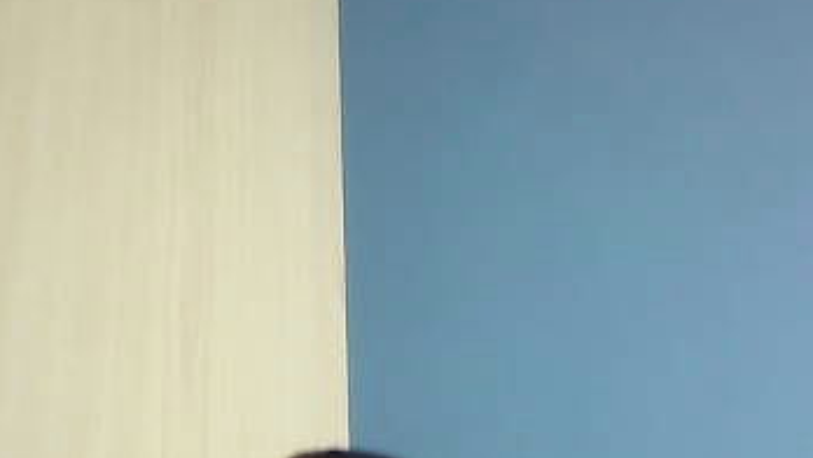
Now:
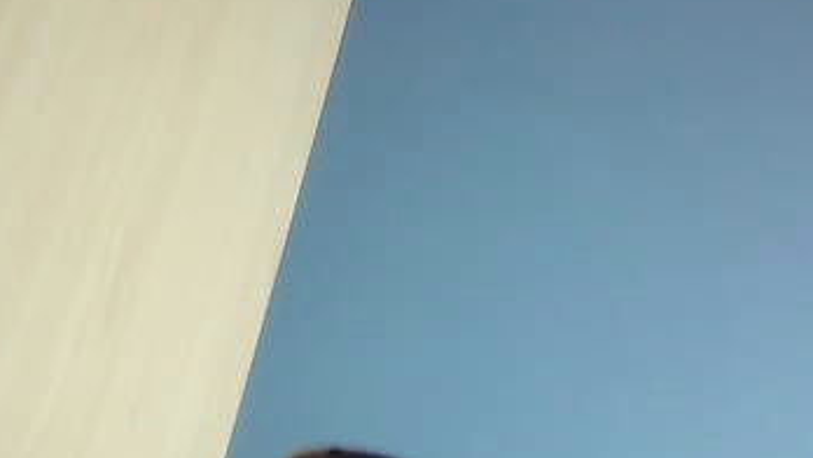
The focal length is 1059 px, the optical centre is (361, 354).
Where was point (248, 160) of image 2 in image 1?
[282, 195]
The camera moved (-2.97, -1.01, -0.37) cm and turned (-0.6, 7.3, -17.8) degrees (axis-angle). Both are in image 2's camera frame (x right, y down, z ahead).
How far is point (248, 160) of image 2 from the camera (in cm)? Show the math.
Same point in image 1: (282, 195)
Lens distortion: small
Corrected for the turn = (282, 195) rotated by (0.6, -7.3, 17.8) degrees = (202, 144)
Parallax in x = 202 - 248 = -46 px
Pixels from centre = 202 - 361 = -159 px
Depth = (focal length * move right - pixels from centre * move ahead) / parallax = (1059 * (-2.97) - (-159) * (-0.37)) / (-46) = (-3145.23 - 58.83) / (-46) = -3204.06 / (-46) = 69.7 cm
